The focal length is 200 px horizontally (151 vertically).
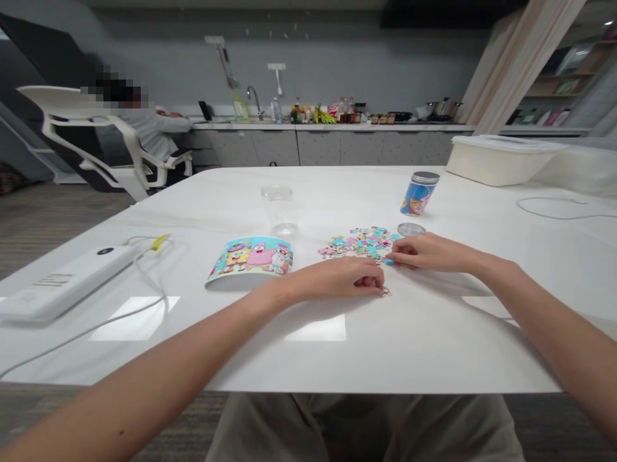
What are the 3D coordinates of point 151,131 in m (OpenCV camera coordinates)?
(-1.190, -1.005, 1.675)

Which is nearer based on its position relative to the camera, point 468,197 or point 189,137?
point 468,197

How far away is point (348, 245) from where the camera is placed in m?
0.369

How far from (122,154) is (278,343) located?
1.987m

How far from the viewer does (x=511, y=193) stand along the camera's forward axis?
1.732ft

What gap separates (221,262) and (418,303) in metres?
0.290

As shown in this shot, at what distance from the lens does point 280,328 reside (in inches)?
9.45

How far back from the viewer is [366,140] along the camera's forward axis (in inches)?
70.68

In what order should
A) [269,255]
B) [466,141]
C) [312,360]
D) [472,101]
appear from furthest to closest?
[472,101]
[466,141]
[269,255]
[312,360]

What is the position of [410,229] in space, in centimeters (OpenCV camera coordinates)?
(21.6, -0.4, 40.2)

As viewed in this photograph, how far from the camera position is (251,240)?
34.8 centimetres

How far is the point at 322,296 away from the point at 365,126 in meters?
2.112

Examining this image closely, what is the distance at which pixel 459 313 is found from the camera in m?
0.234

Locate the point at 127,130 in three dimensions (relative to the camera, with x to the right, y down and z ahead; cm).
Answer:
(-108.8, -80.8, 134.7)

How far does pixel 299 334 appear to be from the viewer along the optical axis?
0.231 meters

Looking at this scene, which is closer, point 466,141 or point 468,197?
point 468,197

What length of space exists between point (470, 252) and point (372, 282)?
138 mm

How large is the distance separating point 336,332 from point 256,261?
6.35 inches

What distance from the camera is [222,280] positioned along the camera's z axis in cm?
30.2

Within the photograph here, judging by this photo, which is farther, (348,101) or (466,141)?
(348,101)

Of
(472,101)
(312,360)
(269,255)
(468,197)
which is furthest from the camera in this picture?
(472,101)

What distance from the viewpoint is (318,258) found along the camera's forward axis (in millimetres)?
346

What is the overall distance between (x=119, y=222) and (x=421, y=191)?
696mm
